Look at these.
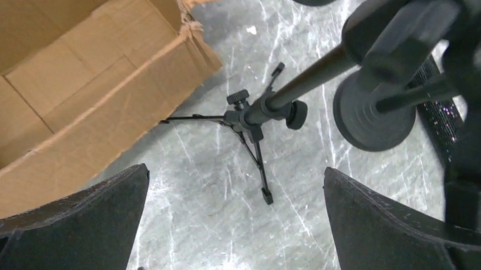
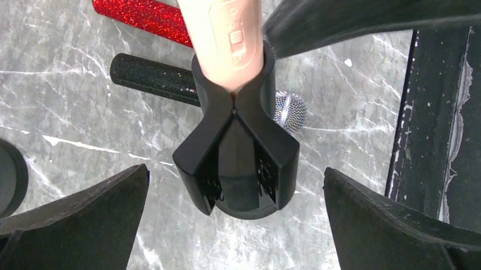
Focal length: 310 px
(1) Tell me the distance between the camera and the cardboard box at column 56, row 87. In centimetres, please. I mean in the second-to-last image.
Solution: Maybe 34.4 cm.
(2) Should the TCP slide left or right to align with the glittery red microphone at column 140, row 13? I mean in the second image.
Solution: Left, judging by the image.
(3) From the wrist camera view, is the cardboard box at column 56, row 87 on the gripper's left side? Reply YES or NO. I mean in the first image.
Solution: YES
